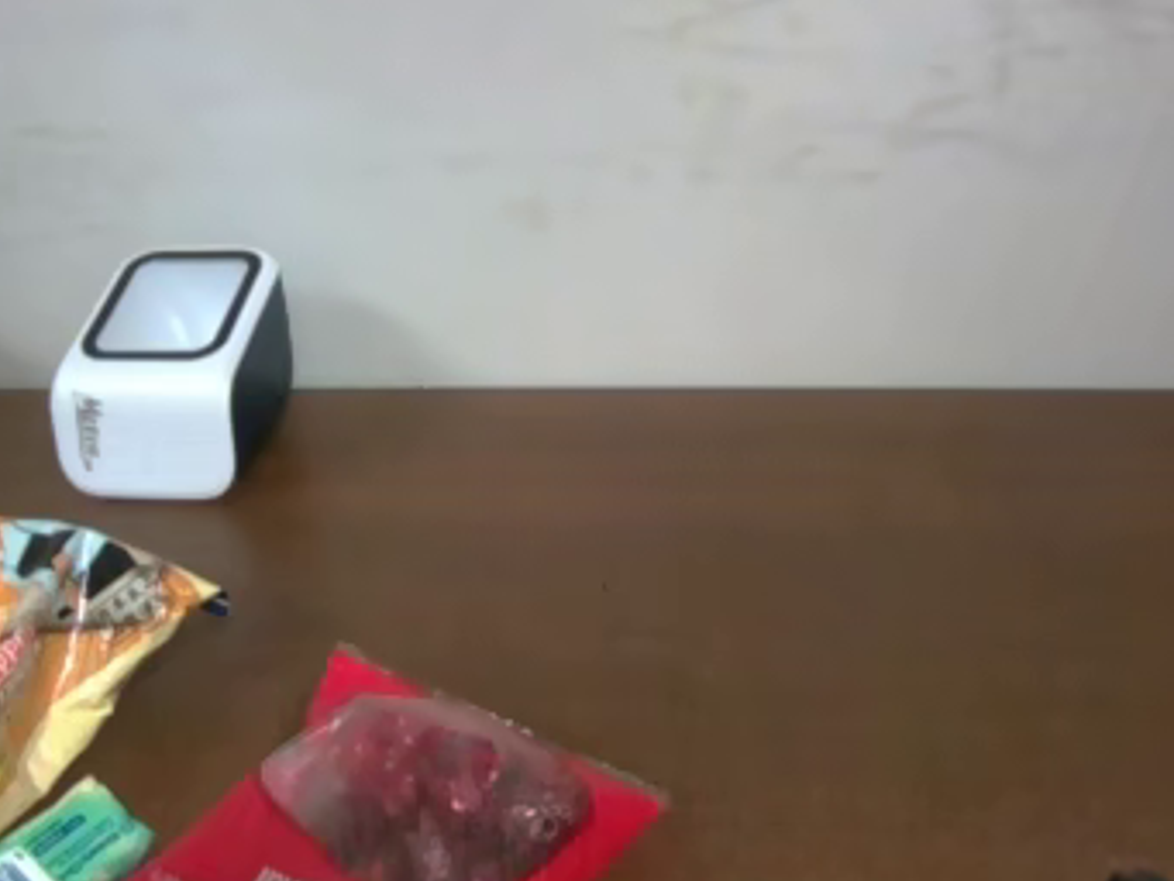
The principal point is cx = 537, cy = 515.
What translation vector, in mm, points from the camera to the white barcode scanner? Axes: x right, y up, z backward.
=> [-170, 71, -518]
